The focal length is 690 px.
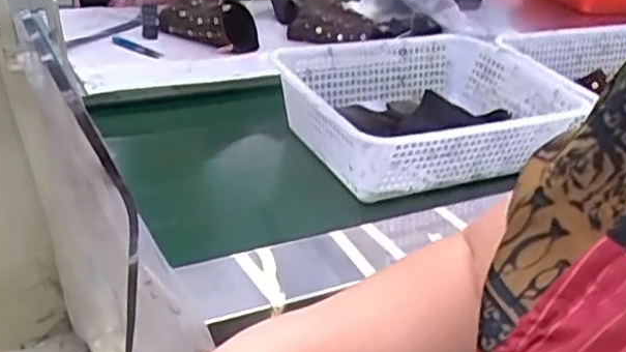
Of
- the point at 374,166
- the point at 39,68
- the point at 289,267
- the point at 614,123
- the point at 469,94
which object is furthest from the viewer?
the point at 469,94

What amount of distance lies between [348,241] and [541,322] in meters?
0.563

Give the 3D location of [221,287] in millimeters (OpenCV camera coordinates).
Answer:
(-88, 107, 666)

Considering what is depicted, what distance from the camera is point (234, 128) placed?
1.042m

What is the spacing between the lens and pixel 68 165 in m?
0.395

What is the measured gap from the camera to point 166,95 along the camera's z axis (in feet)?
3.486

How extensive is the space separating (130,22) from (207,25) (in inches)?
8.18

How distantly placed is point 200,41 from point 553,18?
907 mm

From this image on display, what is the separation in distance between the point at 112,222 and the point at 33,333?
0.168 m

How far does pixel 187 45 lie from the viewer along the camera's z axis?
1.198 metres

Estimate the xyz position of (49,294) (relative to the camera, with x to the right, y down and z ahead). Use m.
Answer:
(-0.200, 0.090, 0.522)

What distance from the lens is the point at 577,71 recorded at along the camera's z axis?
1276 mm

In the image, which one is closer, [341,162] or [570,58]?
[341,162]

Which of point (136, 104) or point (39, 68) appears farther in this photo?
point (136, 104)

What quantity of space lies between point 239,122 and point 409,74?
29.6 cm

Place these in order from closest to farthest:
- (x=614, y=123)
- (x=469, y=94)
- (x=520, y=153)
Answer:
(x=614, y=123) < (x=520, y=153) < (x=469, y=94)

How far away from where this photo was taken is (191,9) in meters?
1.231

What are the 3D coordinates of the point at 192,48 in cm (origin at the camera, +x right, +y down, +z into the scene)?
(-20.6, -22.0, 118.3)

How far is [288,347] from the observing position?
1.037 feet

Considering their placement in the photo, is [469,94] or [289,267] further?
[469,94]

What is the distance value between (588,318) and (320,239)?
0.562 meters

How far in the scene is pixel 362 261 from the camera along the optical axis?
799 millimetres

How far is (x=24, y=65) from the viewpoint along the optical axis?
0.370 metres
